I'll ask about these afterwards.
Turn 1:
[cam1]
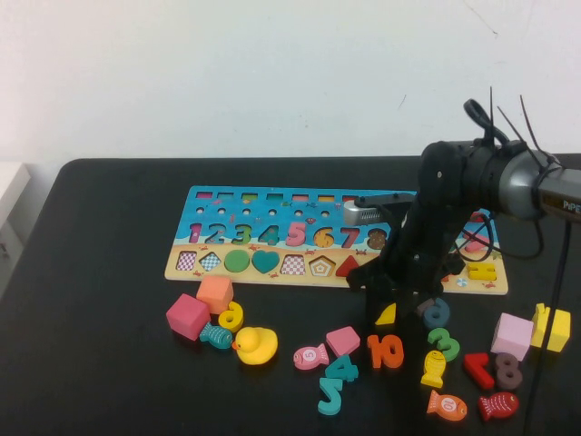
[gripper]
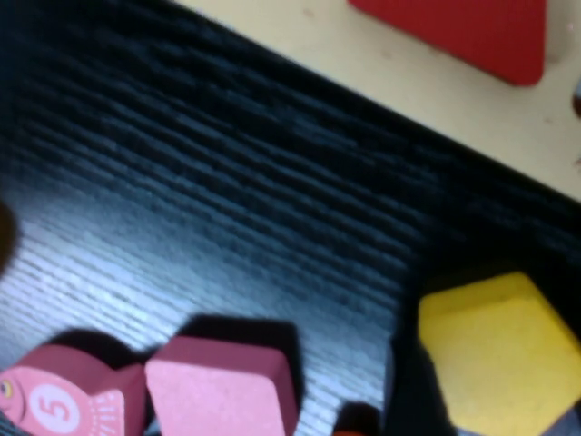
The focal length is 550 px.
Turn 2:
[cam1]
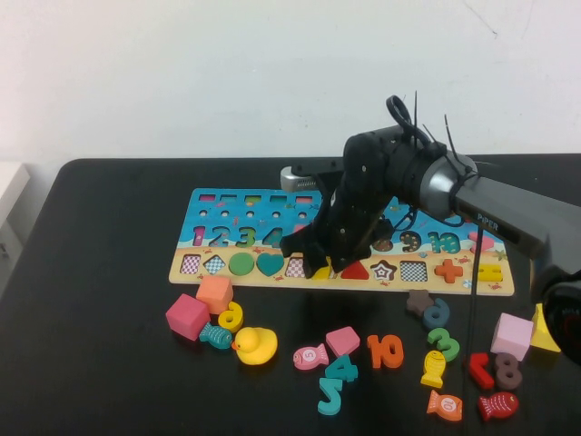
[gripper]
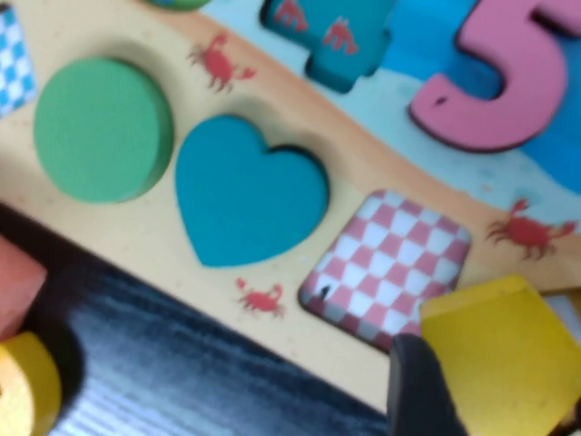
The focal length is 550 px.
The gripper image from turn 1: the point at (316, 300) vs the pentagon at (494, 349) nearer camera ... the pentagon at (494, 349)
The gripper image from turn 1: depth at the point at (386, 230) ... 4.9 inches
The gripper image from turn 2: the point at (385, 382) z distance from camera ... 3.8 inches
